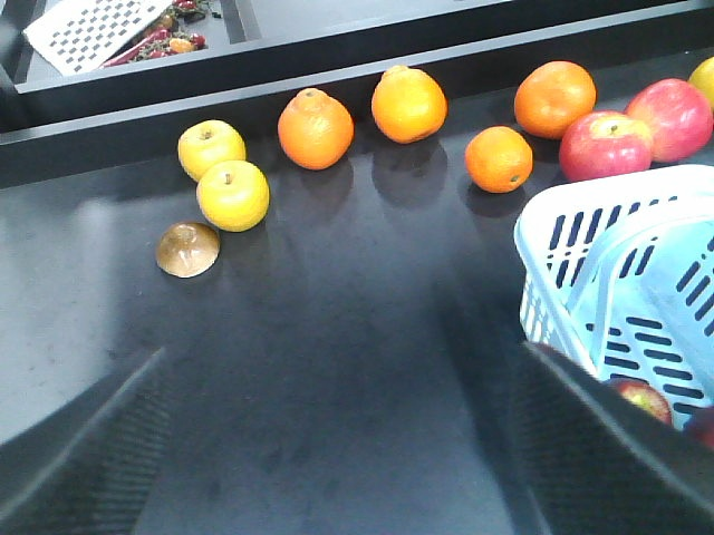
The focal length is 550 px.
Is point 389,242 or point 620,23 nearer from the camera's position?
point 389,242

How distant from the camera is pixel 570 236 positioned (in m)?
0.503

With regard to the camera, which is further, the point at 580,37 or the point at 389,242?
the point at 580,37

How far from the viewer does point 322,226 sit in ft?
2.150

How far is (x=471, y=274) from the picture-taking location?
0.598 metres

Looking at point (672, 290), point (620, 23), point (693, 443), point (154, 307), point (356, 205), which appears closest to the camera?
point (693, 443)

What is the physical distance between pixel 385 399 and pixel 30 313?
15.63 inches

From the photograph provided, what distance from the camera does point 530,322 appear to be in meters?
0.504

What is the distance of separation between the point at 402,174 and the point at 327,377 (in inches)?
11.35

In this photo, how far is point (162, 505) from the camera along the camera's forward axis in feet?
1.547

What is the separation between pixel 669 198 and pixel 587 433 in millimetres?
460

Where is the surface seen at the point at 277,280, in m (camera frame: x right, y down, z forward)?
(-0.076, 0.039, 0.611)

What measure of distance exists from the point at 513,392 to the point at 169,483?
442mm

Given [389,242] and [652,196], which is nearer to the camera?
[652,196]

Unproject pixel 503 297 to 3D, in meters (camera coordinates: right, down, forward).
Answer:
(0.165, 0.055, 0.578)

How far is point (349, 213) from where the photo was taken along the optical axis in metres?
0.665

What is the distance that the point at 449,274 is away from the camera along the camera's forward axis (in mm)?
600

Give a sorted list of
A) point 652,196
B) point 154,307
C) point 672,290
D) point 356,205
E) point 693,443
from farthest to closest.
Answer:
1. point 356,205
2. point 154,307
3. point 672,290
4. point 652,196
5. point 693,443

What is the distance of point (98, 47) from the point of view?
0.904 metres

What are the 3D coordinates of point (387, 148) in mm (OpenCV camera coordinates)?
(56, -128, 734)

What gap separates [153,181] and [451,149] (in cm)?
39.3

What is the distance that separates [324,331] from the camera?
566mm

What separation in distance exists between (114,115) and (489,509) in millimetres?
617
